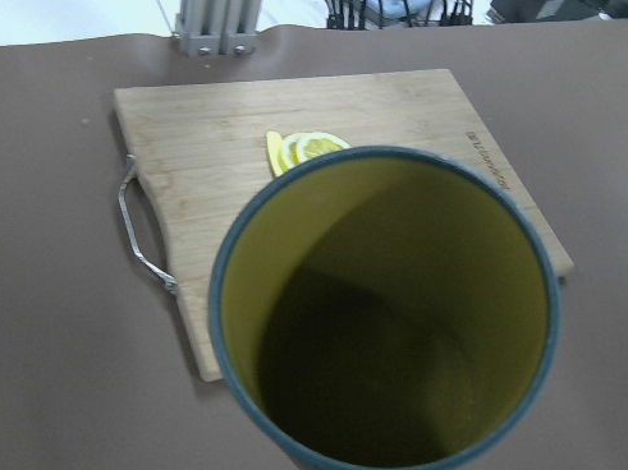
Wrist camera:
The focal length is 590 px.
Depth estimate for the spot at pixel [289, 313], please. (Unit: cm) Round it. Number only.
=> 19
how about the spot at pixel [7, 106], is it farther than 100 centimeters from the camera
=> No
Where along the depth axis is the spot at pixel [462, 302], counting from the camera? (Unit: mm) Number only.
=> 169
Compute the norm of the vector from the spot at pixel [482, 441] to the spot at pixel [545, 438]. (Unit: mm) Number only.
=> 359
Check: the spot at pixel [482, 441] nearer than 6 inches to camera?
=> Yes
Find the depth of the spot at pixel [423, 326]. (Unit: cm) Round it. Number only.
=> 19
